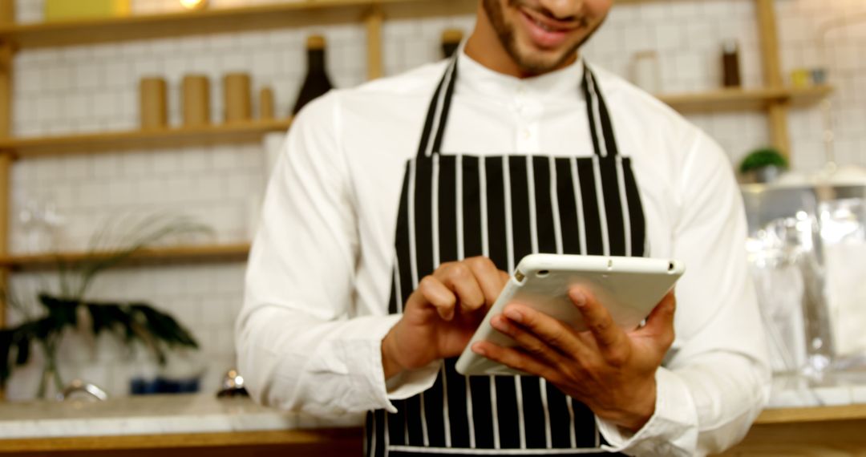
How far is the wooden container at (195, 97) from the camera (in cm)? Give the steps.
Endpoints: (194, 74), (195, 127)
Real span ≈ 20.1 cm
Span in pixels = √((195 - 194)² + (127 - 74)²) = 53 px
Focal length ≈ 950 px
Distance from the camera = focal length · real span / span in pixels = 950 · 20.1 / 53 = 360.3 cm
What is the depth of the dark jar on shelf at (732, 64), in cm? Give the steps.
Endpoints: (730, 40), (731, 88)
Real span ≈ 17.8 cm
Span in pixels = √((731 - 730)² + (88 - 40)²) = 48 px
Distance from the camera = focal length · real span / span in pixels = 950 · 17.8 / 48 = 352.3 cm
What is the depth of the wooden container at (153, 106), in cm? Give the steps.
Endpoints: (153, 76), (154, 129)
Real span ≈ 20.3 cm
Span in pixels = √((154 - 153)² + (129 - 76)²) = 53 px
Distance from the camera = focal length · real span / span in pixels = 950 · 20.3 / 53 = 363.9 cm
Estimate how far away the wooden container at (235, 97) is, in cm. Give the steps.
Endpoints: (236, 71), (239, 121)
Real span ≈ 19.0 cm
Span in pixels = √((239 - 236)² + (121 - 71)²) = 50 px
Distance from the camera = focal length · real span / span in pixels = 950 · 19.0 / 50 = 361.0 cm
